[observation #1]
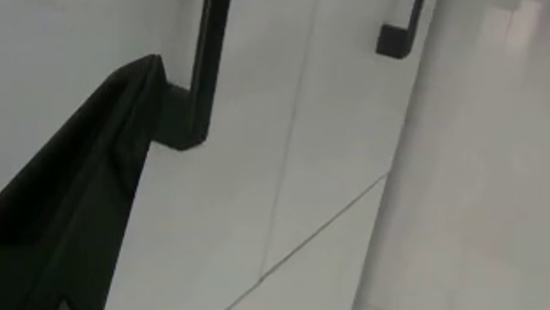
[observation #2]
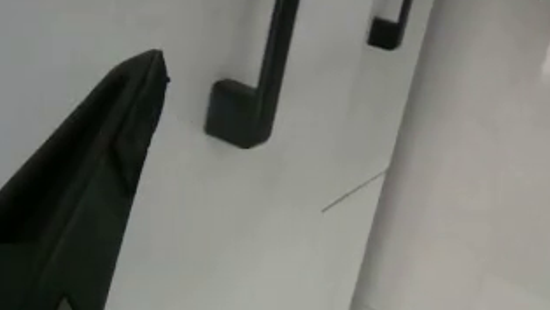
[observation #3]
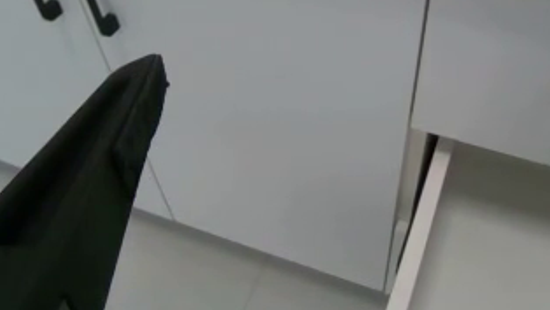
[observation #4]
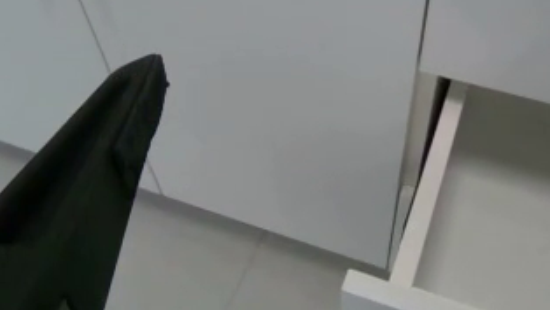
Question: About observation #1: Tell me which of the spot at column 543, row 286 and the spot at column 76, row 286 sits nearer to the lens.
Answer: The spot at column 76, row 286

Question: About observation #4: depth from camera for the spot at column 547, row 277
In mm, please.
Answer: 558 millimetres

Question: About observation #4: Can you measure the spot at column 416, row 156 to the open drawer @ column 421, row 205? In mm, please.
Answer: 154 millimetres

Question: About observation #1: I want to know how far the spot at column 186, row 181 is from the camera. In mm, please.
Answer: 273 millimetres

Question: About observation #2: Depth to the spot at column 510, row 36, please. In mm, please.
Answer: 475 millimetres

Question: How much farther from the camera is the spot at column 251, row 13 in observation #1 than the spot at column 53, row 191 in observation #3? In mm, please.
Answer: 168 millimetres

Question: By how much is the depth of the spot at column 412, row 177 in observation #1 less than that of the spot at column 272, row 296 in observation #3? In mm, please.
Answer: 436 millimetres

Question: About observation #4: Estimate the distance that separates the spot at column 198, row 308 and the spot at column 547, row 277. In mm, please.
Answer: 543 millimetres

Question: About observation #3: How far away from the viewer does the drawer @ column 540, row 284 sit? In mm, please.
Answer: 643 millimetres

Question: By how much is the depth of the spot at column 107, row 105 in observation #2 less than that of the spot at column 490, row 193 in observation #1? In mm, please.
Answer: 418 millimetres

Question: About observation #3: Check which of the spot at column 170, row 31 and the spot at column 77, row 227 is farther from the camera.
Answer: The spot at column 170, row 31

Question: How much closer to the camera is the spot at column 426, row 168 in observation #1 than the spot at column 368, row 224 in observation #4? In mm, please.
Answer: 211 millimetres

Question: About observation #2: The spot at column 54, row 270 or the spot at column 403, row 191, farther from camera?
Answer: The spot at column 403, row 191

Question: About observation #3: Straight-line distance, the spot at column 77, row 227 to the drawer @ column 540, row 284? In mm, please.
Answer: 663 millimetres

